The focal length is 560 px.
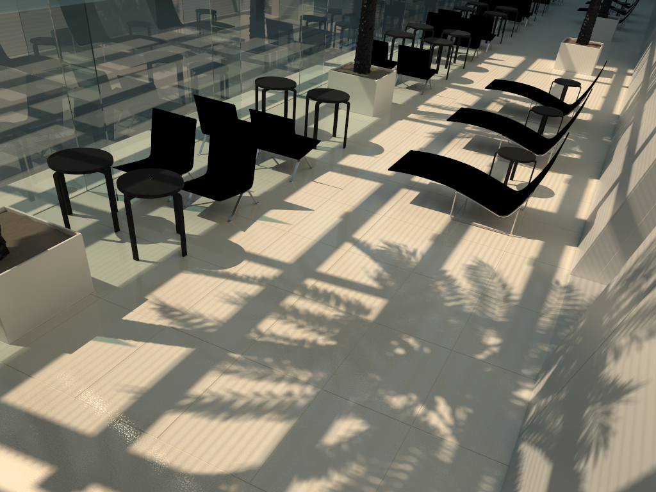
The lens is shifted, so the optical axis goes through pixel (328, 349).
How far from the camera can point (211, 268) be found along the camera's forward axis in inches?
240

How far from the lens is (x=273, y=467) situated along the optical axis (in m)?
4.09

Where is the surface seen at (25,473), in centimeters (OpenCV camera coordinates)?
(-210, 86, 388)

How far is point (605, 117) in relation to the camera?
11.9 metres

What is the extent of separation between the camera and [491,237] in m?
7.21

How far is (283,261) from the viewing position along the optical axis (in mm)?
6328

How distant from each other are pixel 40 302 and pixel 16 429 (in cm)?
135

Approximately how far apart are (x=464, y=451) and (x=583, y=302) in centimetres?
287

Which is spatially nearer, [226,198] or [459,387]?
[459,387]

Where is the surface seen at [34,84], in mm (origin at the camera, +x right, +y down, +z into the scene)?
(-3209, -2895, 6101)

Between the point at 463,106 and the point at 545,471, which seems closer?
the point at 545,471

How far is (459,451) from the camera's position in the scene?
436cm

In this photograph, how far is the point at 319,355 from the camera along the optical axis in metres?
5.12

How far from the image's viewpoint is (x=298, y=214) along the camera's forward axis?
23.8 ft

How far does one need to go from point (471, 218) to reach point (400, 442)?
4304mm

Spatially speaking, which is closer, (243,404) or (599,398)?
(599,398)

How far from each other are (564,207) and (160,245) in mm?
5701

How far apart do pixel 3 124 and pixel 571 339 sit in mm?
6089

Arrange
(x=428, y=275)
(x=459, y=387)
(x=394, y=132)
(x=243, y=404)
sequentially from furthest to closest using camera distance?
(x=394, y=132) → (x=428, y=275) → (x=459, y=387) → (x=243, y=404)

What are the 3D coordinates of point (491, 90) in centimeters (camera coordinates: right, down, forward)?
(376, -598, 1288)

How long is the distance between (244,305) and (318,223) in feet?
6.58

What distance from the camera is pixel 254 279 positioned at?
600 centimetres

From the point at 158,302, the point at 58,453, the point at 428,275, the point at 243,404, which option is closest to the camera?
the point at 58,453
